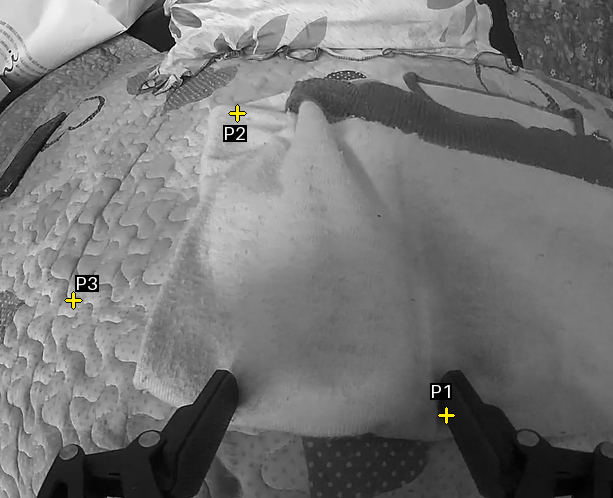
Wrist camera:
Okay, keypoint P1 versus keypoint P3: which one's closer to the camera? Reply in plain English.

keypoint P1

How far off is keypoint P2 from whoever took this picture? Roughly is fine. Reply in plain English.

About 22 centimetres.

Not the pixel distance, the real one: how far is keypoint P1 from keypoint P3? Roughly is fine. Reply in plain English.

They're about 21 centimetres apart.

